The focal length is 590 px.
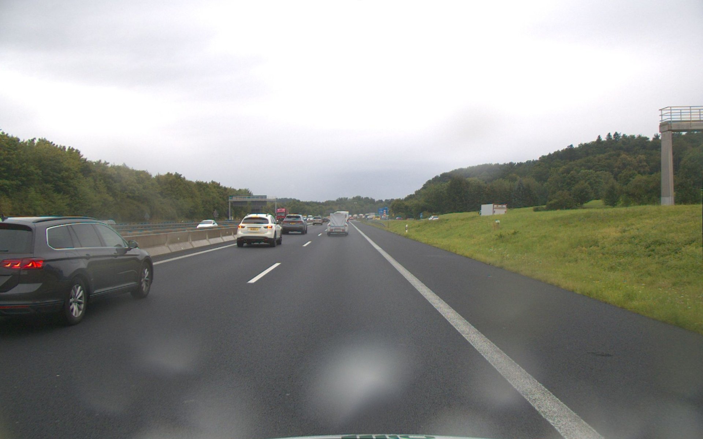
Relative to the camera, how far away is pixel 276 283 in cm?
1334

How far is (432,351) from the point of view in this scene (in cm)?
687

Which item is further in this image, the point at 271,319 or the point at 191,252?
the point at 191,252

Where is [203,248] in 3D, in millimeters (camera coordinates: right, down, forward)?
(-7220, 1451, 27805)

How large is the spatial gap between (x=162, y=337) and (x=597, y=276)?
38.1 feet

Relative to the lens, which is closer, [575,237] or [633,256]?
[633,256]

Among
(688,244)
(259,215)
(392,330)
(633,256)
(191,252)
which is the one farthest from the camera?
(259,215)

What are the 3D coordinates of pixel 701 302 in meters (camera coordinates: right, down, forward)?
(5.88, 1.41, 10.10)

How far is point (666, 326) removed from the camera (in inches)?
336

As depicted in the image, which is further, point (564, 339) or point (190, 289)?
point (190, 289)

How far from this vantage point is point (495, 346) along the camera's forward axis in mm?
7043

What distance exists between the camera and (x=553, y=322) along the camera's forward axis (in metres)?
8.71

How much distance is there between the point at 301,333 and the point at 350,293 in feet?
12.6

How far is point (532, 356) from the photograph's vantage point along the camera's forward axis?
656 centimetres

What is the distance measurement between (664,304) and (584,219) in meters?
25.0

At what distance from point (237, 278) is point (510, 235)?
835 inches

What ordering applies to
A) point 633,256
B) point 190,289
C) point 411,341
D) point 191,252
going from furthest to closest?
point 191,252
point 633,256
point 190,289
point 411,341

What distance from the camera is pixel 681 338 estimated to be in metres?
7.63

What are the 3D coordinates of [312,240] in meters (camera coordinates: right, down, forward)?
(-2.84, 1.50, 37.59)

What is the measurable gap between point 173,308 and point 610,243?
655 inches

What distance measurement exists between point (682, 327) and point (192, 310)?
7.43 metres

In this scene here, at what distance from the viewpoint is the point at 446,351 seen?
268 inches

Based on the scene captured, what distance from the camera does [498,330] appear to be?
8100 millimetres
